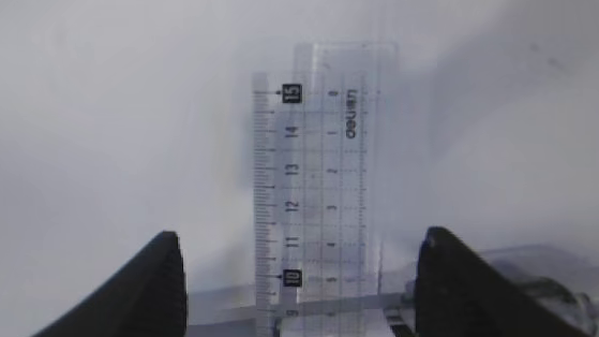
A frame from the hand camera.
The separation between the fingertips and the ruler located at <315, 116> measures 0.034 meters.
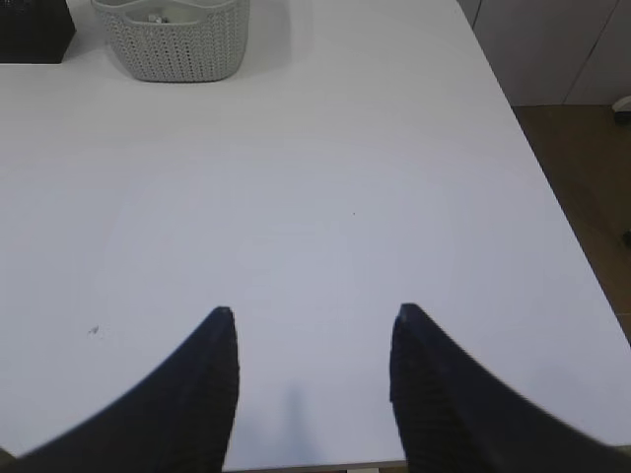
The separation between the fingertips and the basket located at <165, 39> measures 0.436 meters.
